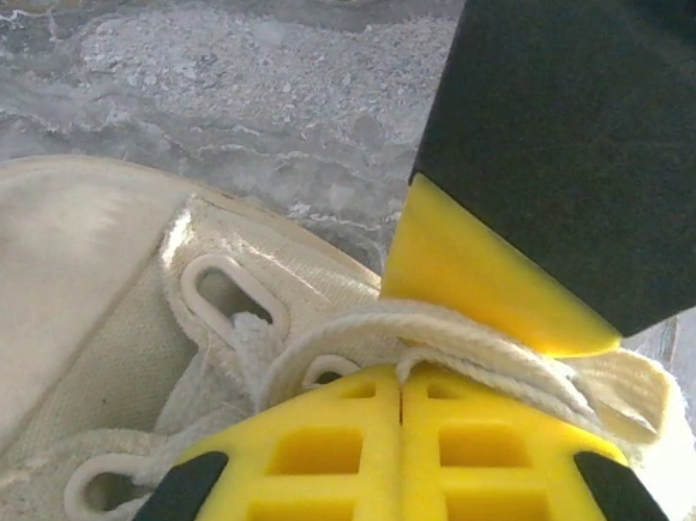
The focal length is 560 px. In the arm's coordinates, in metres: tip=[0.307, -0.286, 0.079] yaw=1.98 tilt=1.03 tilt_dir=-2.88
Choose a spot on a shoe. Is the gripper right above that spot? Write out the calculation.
Shoe: at (126, 309)
Spot straight below the gripper: (400, 398)
Gap right in the picture ≈ -0.049 m
Gap up in the picture ≈ 0.015 m
Picture right, in the arm's axes = (cos(yaw), sin(yaw)) = (cos(1.98), sin(1.98)) = (-0.398, 0.917)
Picture up, in the arm's axes = (-sin(yaw), cos(yaw)) = (-0.917, -0.398)
Move = gap right × picture right + gap up × picture up = -0.049 × (-0.398, 0.917) + 0.015 × (-0.917, -0.398) = (0.006, -0.051) m
New position = tip + move = (0.307, -0.286) + (0.006, -0.051) = (0.313, -0.337) m
Distance to move = √(0.006² + (-0.051)²) = 0.051 m
Lined up (within 0.02 m)? 0.051 ≥ 0.02, so no
